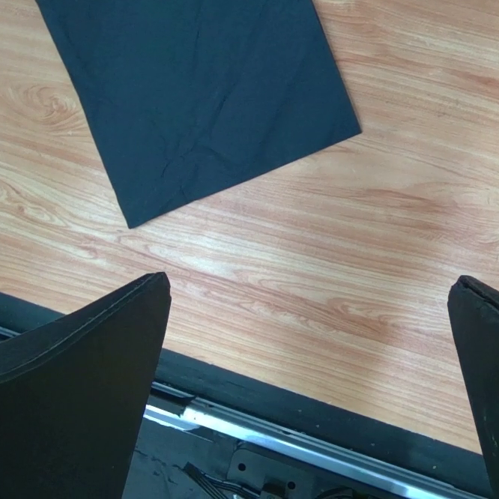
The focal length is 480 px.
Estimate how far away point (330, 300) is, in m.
0.362
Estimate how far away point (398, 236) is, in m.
0.352
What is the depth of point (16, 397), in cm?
7.4
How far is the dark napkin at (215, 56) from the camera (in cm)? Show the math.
Real size ≈ 19.8 cm
Edge pixels: (84, 110), (316, 15)
Size in the image = √((316 - 84)² + (110 - 15)²) = 251 px
Distance = focal length · real size / size in the image = 480 · 19.8 / 251 = 37.9 cm
